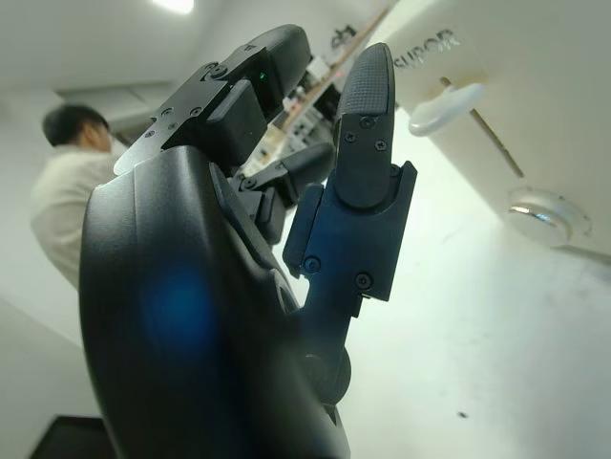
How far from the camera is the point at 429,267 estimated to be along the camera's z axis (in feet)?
0.836

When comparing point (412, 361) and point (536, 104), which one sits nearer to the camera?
point (536, 104)

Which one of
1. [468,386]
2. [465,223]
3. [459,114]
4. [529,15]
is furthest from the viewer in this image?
[465,223]

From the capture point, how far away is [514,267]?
0.199 meters

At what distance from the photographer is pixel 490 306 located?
0.196 m

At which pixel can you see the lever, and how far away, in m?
(447,107), 0.121 m

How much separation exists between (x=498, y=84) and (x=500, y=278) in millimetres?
146

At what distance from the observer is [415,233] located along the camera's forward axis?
0.973 feet

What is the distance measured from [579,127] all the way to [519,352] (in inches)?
5.21

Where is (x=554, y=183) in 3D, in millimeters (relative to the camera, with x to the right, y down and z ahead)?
(125, -19, 137)

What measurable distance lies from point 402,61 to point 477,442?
20.9cm

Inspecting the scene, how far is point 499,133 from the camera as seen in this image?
0.133 meters

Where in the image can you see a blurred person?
(67, 192)

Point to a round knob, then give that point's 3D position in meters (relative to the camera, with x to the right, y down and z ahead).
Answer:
(545, 212), at (0.127, -0.005, 0.144)

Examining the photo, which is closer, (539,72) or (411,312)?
(539,72)

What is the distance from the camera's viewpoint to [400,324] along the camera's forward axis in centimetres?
24.1

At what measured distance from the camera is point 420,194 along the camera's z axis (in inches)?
13.18

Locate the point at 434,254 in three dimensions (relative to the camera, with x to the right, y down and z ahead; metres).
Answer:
(0.125, 0.030, 0.259)

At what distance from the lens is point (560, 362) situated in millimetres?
151
